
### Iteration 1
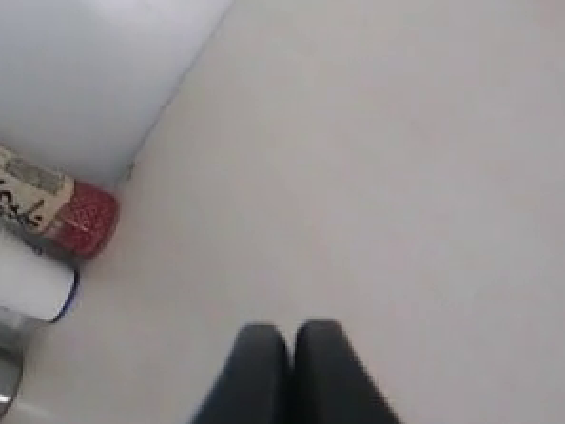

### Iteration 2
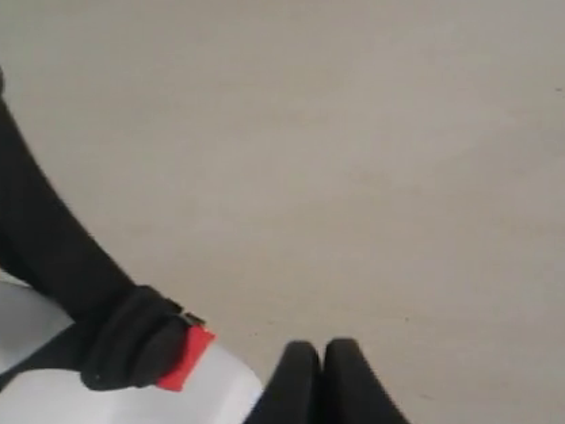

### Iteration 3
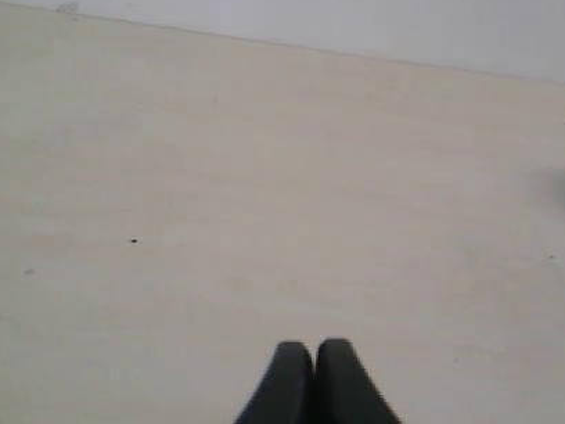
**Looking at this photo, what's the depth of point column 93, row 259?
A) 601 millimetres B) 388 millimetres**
B

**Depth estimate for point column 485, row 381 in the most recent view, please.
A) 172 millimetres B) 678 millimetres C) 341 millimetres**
C

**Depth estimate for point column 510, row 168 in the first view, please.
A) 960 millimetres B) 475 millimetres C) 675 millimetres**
B

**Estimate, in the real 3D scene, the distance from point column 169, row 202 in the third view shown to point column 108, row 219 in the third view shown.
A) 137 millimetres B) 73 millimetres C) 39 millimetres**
C

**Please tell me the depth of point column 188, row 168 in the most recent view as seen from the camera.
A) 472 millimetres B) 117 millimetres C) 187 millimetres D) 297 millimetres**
A

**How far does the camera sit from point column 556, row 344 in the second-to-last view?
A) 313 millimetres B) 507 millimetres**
A

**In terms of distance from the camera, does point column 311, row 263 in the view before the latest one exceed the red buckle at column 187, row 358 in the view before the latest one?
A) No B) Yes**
B

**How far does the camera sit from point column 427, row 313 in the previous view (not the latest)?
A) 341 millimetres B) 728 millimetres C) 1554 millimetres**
A

